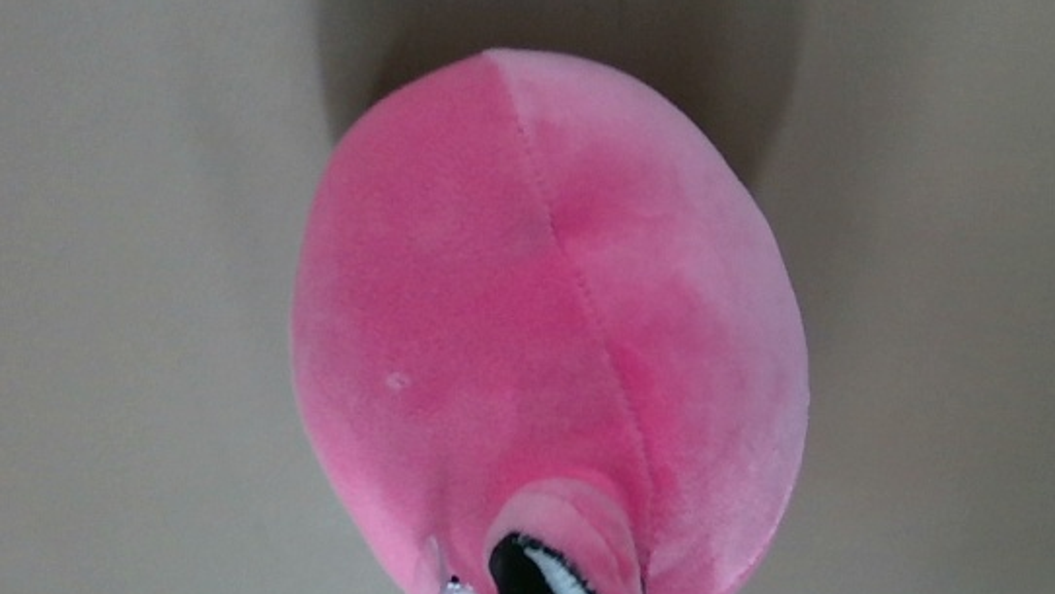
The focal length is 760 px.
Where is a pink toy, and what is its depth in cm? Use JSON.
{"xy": [551, 369], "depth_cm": 14.6}
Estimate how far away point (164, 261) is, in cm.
25.9
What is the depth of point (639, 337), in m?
0.150
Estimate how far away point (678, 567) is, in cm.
14.9
